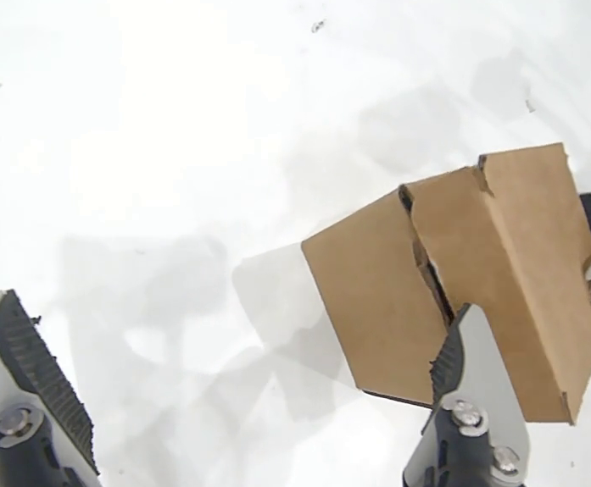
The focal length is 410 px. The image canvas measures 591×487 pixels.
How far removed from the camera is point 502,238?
124 mm

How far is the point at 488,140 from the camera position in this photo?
0.27 meters

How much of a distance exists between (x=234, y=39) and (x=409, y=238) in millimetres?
147

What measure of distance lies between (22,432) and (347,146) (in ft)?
0.67

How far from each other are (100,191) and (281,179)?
8.7cm

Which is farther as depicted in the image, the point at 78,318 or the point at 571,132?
the point at 571,132

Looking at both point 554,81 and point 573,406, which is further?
point 554,81

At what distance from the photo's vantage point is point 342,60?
0.24m

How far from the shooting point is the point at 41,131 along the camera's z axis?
0.17m

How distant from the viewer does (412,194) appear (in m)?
0.14

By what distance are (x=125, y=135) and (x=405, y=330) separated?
0.490 feet

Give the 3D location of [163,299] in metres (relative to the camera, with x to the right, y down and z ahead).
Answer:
(-0.059, 0.025, 0.175)

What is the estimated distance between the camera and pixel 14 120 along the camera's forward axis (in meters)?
0.17

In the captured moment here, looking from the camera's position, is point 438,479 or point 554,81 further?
point 554,81

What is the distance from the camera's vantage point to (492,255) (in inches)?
4.99

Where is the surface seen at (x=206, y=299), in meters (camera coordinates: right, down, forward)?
(-0.041, 0.025, 0.182)

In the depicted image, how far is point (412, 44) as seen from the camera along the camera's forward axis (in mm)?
268

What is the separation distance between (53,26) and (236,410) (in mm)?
194

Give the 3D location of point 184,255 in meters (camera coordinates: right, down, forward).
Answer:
(-0.051, 0.005, 0.183)

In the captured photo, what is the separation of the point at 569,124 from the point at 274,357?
279 millimetres

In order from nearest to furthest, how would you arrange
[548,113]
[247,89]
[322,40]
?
1. [247,89]
2. [322,40]
3. [548,113]

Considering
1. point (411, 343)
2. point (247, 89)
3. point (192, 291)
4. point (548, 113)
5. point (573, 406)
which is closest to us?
point (573, 406)

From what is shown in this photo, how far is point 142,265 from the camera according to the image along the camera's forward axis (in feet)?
0.57
